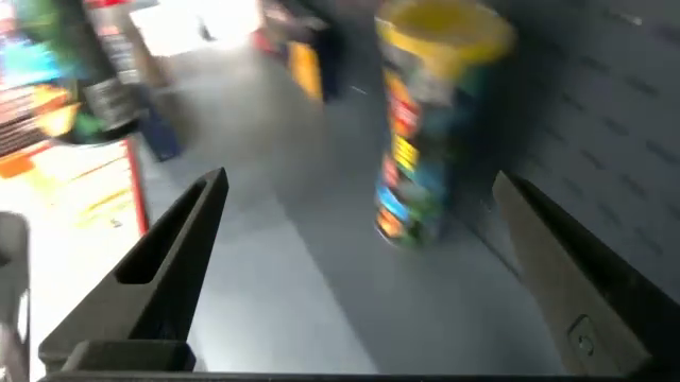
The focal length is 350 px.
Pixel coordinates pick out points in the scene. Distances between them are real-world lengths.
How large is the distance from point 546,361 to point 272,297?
0.775 ft

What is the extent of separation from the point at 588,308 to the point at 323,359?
0.25 metres

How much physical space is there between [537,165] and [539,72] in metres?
0.07

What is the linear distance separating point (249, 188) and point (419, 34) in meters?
0.27

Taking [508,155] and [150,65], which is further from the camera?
[150,65]

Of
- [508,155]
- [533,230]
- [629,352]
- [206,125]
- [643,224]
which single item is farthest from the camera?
[206,125]

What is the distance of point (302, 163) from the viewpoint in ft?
1.39

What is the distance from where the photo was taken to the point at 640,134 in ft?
0.59

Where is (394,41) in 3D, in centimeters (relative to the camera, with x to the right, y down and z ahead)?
(3.1, -8.5, 19.8)

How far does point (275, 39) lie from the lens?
0.54 meters

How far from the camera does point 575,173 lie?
0.729 ft

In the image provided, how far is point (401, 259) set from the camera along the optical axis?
13.40 inches

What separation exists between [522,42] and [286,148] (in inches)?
11.54

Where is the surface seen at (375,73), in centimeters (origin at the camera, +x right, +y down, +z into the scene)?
(3.9, -12.8, 38.0)

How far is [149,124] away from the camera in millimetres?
400

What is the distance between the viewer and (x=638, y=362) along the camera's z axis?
0.211 feet

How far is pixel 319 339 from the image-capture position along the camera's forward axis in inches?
11.70

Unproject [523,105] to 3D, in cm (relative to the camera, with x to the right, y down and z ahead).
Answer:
(12.5, -5.8, 23.6)

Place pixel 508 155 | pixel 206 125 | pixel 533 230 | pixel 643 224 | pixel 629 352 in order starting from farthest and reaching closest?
pixel 206 125 > pixel 508 155 > pixel 643 224 > pixel 533 230 > pixel 629 352

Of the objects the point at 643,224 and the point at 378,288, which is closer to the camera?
the point at 643,224

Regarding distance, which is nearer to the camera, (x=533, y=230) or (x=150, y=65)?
(x=533, y=230)

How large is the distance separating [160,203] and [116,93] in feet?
0.56

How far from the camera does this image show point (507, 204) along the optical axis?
0.374 feet
